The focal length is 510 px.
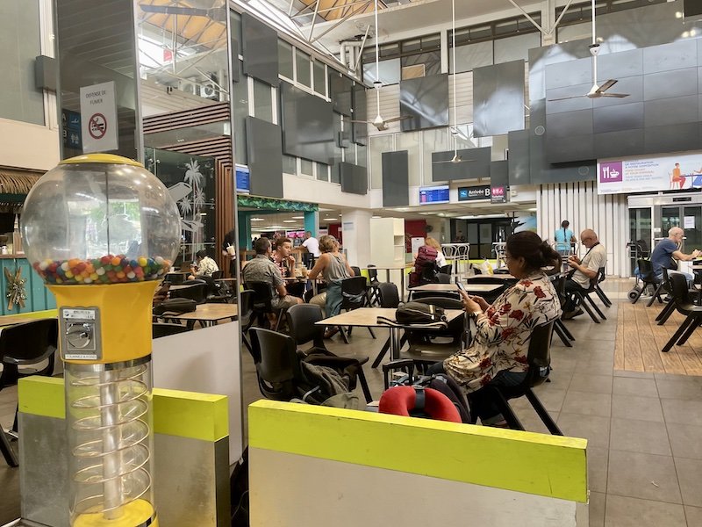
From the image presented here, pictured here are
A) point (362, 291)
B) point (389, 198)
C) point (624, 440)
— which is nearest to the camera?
point (624, 440)

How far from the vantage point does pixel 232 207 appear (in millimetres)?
2699

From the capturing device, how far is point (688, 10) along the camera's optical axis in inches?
139

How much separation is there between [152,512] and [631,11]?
15319mm

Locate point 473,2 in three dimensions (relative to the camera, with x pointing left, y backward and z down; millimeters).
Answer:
(-3494, -14625, -7451)

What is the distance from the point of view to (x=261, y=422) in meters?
1.62

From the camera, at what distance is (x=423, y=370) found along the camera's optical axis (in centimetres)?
366

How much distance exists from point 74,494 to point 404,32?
57.3ft

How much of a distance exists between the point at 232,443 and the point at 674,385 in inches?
145

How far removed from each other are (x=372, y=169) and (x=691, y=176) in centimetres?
914

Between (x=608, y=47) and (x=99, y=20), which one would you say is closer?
(x=99, y=20)

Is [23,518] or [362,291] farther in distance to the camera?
[362,291]

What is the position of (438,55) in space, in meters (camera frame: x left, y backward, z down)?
(-2.82, -16.58, -6.71)

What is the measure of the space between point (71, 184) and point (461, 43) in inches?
659

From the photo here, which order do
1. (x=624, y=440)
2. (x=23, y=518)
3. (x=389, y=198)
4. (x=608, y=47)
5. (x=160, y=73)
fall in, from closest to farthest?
1. (x=23, y=518)
2. (x=160, y=73)
3. (x=624, y=440)
4. (x=608, y=47)
5. (x=389, y=198)

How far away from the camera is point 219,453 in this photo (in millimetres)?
1719

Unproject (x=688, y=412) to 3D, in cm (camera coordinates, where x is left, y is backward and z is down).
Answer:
(-237, -360, 104)

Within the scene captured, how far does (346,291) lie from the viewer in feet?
21.0

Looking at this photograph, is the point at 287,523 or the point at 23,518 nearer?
the point at 287,523

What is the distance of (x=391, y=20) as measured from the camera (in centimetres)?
1580

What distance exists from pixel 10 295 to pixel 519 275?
6.50 metres

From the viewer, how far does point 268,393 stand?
305 centimetres

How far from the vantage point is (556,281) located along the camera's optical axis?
6422mm
